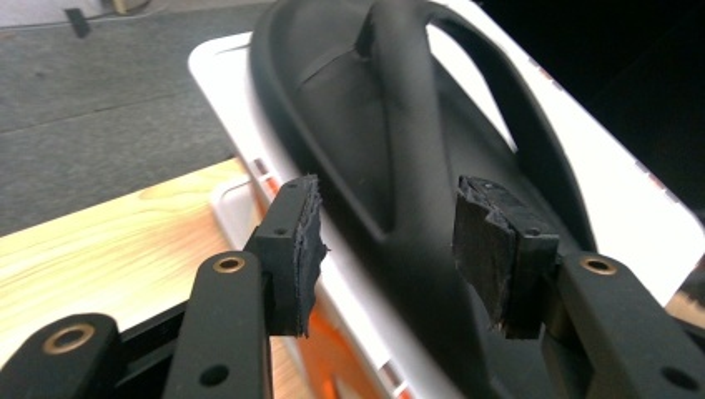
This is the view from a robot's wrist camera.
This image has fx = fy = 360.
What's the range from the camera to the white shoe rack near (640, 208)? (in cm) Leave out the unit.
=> 23.4
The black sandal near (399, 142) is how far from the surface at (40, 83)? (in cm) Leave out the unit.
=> 134.2
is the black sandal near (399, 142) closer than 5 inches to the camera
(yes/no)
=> No.
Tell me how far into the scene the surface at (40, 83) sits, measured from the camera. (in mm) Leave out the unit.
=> 1061
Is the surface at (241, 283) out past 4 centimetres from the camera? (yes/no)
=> Yes.
